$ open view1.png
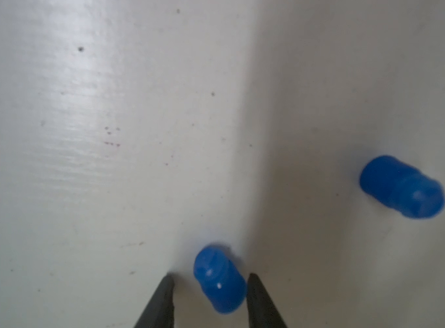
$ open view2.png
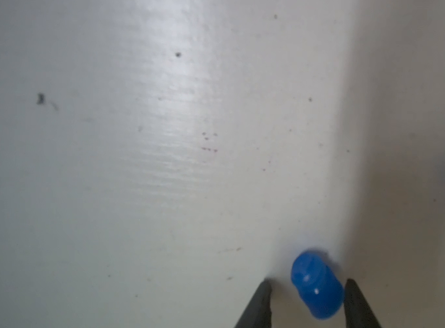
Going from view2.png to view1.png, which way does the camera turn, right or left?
right
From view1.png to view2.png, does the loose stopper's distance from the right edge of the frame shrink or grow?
shrink
